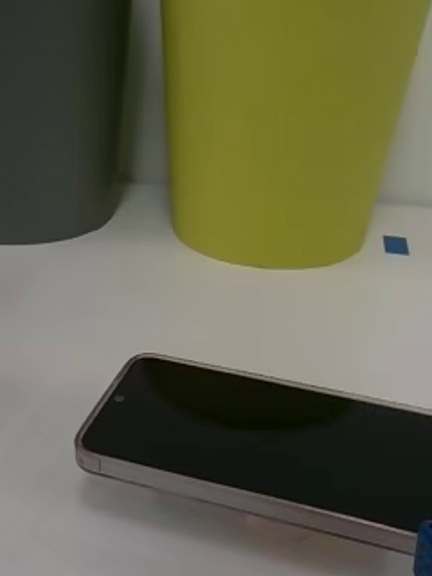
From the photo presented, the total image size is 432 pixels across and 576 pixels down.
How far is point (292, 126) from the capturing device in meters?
0.482

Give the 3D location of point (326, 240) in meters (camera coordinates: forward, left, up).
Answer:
(0.535, -0.081, 0.034)

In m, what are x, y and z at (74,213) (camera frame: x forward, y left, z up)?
(0.559, 0.112, 0.059)

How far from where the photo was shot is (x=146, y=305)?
47.1cm

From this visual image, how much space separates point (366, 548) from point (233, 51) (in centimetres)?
31.5

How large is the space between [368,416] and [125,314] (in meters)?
0.200

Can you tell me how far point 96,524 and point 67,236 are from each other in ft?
1.036

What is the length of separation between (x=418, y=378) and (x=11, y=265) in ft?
0.962

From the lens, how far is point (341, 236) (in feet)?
1.775

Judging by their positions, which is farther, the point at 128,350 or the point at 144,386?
the point at 128,350

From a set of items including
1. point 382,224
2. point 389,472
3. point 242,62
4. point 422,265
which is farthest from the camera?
point 382,224

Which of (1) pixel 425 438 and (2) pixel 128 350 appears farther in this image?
(2) pixel 128 350

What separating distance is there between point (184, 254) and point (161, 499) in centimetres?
27.1

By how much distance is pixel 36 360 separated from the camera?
15.71 inches

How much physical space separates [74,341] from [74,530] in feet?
0.515

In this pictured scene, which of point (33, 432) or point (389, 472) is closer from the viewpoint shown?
point (389, 472)

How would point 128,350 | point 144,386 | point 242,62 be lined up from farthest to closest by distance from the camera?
point 242,62 → point 128,350 → point 144,386

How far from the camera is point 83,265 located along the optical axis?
1.710 feet

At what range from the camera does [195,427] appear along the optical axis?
0.291 metres

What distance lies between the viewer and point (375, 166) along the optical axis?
20.92 inches

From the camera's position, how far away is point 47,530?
28.3 cm

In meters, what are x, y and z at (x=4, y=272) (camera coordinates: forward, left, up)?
(0.500, 0.152, 0.011)

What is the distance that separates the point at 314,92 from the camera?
1.546 feet
